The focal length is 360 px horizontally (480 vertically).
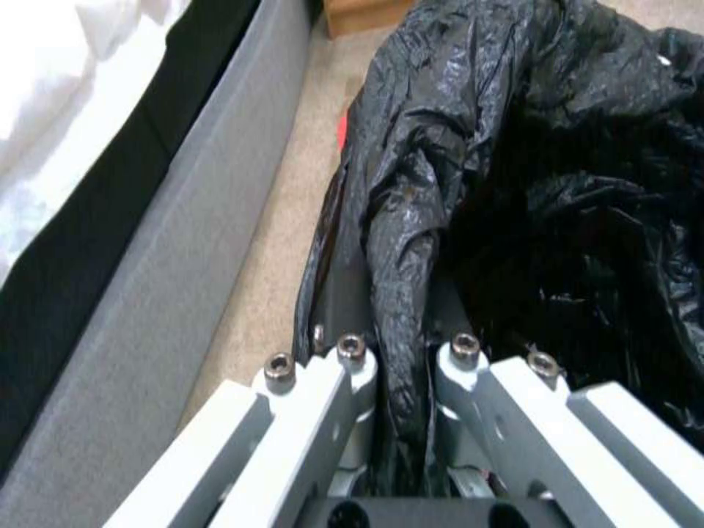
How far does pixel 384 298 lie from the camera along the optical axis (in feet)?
0.332

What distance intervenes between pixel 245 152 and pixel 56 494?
46.6cm

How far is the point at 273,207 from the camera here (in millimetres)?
734

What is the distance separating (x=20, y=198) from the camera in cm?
28.9

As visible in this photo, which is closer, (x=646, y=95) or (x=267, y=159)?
(x=646, y=95)

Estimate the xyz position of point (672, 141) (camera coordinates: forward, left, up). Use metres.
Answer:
(0.148, -0.133, 0.039)

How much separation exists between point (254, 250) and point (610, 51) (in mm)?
610

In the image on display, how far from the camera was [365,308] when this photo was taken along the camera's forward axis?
0.107 meters

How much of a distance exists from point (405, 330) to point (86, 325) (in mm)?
432

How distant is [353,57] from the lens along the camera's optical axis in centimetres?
99.6

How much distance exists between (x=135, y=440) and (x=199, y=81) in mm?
426

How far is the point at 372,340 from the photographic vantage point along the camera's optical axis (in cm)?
10.1

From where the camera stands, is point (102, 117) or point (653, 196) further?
point (102, 117)

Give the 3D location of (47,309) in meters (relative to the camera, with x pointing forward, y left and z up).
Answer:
(0.355, 0.305, -0.033)

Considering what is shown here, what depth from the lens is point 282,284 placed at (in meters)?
0.625

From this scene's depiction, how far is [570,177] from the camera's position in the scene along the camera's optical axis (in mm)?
164

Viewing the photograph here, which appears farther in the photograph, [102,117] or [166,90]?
[166,90]

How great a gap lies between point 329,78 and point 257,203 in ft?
1.338

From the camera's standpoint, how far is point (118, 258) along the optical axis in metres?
0.438

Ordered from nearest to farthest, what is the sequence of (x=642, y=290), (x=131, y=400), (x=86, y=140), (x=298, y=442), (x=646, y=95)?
(x=298, y=442) → (x=646, y=95) → (x=642, y=290) → (x=86, y=140) → (x=131, y=400)

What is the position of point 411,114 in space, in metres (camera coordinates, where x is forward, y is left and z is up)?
(0.120, -0.020, 0.038)

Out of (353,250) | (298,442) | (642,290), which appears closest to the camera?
(298,442)

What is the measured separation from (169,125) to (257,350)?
0.943ft
